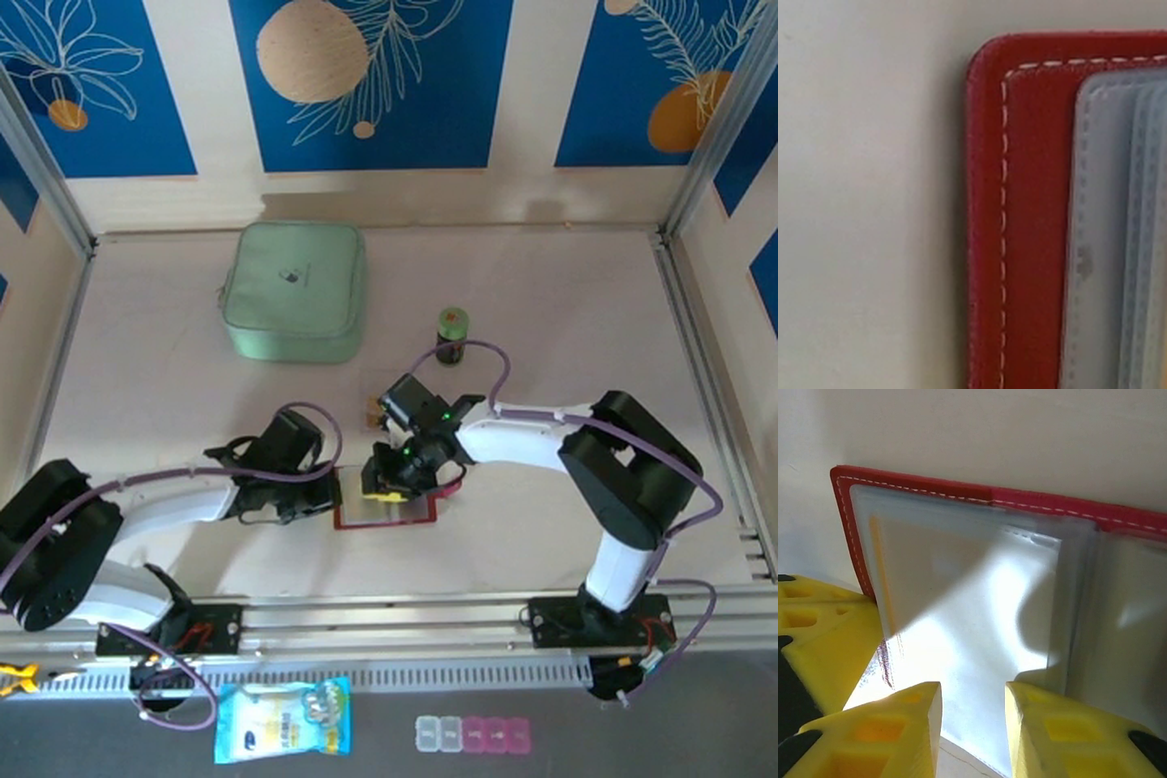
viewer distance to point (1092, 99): 3.0 in.
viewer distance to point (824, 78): 2.8 in.
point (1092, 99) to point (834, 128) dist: 1.1 in.
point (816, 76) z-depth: 2.8 in.
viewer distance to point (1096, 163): 3.1 in.
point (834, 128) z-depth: 2.9 in.
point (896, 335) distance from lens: 3.2 in.
